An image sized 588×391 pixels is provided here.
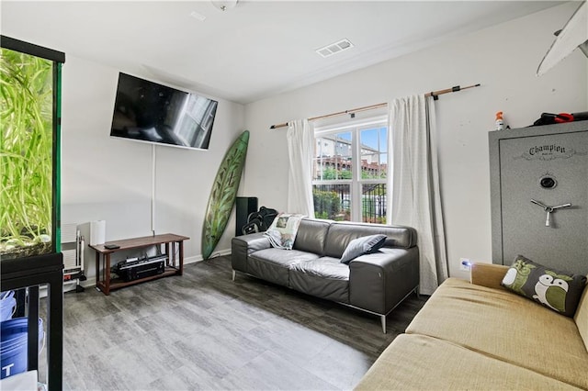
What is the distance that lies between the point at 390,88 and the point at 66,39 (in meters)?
3.58

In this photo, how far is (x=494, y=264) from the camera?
7.00 feet

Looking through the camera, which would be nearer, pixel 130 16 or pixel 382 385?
pixel 382 385

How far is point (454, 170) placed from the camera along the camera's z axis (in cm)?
281

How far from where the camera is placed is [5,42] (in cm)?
80

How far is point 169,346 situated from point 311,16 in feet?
9.89

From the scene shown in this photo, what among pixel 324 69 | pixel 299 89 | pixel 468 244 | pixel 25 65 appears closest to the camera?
pixel 25 65

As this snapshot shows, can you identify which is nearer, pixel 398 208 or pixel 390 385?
pixel 390 385

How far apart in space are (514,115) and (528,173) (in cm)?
66

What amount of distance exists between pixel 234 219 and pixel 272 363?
11.0 ft

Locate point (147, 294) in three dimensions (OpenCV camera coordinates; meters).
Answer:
(-1.65, 1.11, 3.01)

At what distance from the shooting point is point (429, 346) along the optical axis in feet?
4.13

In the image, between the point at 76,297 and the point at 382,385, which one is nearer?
the point at 382,385

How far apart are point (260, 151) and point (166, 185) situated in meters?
1.62

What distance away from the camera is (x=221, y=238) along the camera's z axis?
475 centimetres

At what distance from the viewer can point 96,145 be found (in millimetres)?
3342

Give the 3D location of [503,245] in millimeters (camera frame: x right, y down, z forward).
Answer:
(1789, 427, 2277)

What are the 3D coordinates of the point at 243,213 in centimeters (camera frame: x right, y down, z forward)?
(-90, 32, 473)

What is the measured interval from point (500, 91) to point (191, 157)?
403 centimetres

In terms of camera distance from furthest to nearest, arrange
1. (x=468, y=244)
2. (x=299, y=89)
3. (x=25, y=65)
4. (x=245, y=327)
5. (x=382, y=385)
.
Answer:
(x=299, y=89), (x=468, y=244), (x=245, y=327), (x=382, y=385), (x=25, y=65)

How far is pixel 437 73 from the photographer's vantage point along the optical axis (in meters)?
2.91

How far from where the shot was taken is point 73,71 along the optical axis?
314 centimetres

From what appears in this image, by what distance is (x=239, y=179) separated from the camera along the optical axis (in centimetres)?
488
